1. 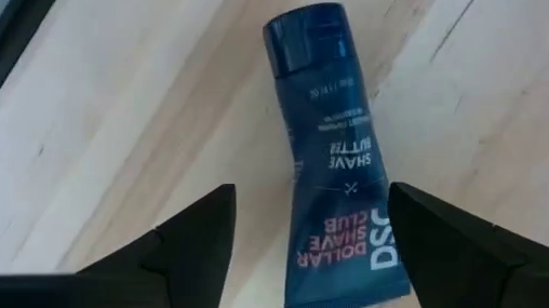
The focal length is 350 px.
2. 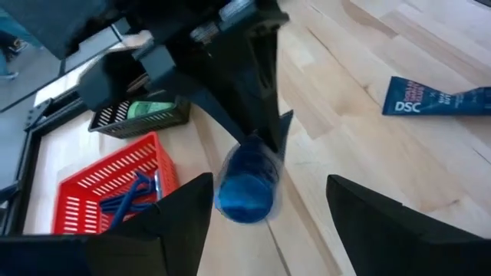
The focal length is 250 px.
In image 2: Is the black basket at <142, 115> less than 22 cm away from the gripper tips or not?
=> No.
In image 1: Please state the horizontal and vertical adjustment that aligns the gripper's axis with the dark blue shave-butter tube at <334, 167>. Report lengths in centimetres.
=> right: 0.4, up: 1.1
